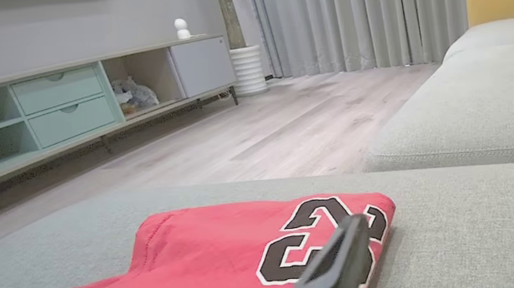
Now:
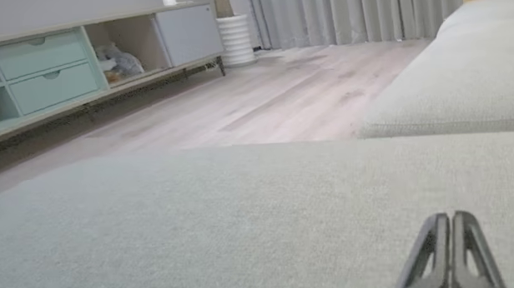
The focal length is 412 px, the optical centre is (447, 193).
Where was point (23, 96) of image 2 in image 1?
[42, 130]
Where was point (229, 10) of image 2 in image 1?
[241, 41]
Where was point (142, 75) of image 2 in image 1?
[157, 106]
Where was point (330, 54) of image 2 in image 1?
[339, 81]
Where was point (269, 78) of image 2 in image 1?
[281, 106]
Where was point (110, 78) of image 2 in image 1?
[126, 110]
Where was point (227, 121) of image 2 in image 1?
[239, 149]
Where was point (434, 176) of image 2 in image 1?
[435, 215]
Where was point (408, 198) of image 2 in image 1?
[409, 239]
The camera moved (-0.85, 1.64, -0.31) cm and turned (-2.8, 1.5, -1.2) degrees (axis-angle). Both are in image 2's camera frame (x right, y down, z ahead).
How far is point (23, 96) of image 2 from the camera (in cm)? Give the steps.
Match in image 1: (42, 130)
Lens distortion: too large to triangulate
Depth by eye ≈ 166.3 cm
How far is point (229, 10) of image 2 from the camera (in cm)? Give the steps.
Match in image 1: (241, 41)
Lens distortion: small
Corrected for the turn = (241, 41) rotated by (2.8, -1.5, 1.2) degrees = (227, 11)
Parallax in x = 227 − 229 = -2 px, too small to triangulate
Depth by eye ≈ 310.0 cm
